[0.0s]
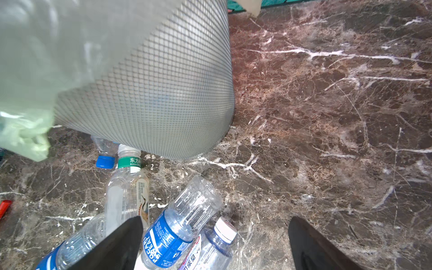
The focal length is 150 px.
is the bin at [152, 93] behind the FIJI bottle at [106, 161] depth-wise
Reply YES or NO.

NO

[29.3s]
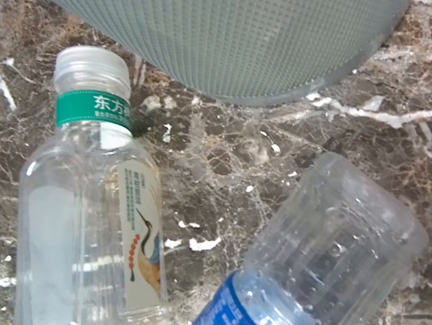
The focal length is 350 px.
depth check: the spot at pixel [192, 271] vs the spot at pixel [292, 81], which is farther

spot at pixel [192, 271]

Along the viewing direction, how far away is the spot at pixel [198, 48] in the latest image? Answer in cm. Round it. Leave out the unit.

16

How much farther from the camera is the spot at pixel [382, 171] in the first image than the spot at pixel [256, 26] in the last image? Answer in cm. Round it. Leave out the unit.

8

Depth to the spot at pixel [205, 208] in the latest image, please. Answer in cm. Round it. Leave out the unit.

23

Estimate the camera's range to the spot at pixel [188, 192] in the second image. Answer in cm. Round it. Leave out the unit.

24

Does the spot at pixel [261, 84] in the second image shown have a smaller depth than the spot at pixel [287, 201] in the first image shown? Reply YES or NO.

YES

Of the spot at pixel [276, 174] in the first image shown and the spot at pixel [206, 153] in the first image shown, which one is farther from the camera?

spot at pixel [206, 153] in the first image shown

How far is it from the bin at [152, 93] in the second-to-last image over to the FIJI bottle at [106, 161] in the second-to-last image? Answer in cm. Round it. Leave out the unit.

26

